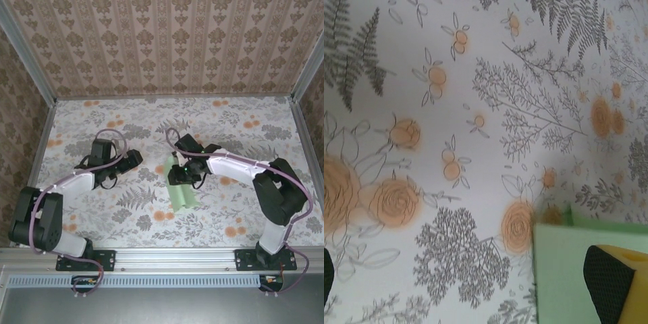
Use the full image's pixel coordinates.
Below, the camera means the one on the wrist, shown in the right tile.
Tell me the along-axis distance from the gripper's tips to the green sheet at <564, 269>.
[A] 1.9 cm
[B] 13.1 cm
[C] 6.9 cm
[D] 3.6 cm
C
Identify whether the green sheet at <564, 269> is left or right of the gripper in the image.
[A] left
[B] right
B
